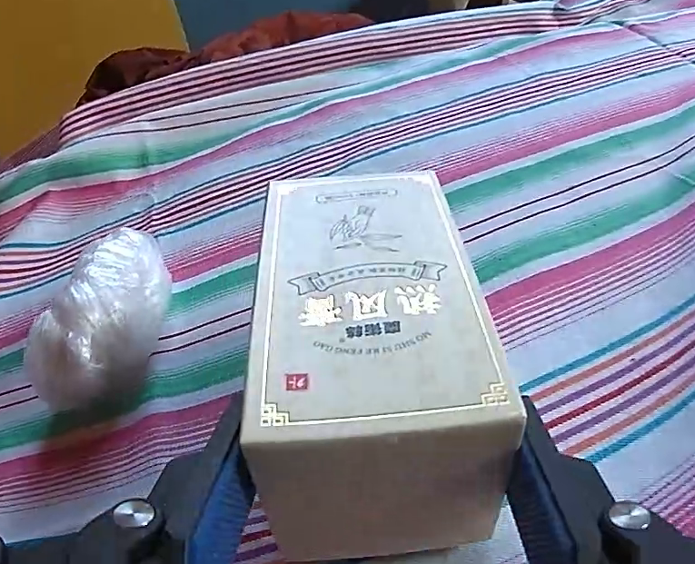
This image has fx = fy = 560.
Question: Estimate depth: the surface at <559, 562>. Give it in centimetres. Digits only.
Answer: 7.1

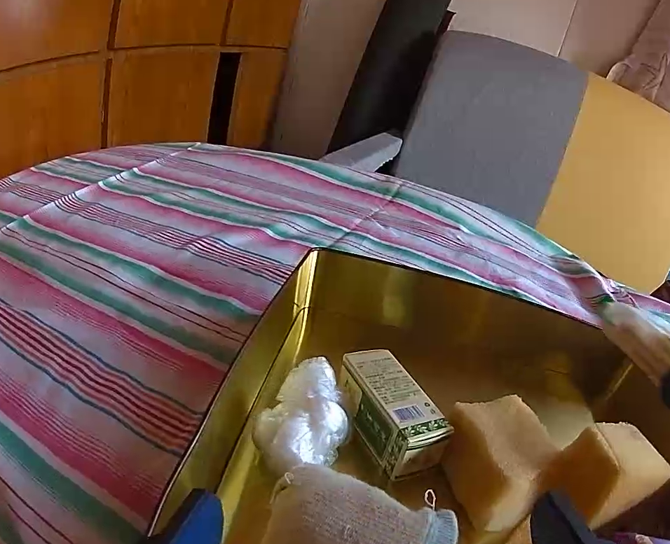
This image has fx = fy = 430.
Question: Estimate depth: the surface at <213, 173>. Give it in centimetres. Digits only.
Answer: 55.6

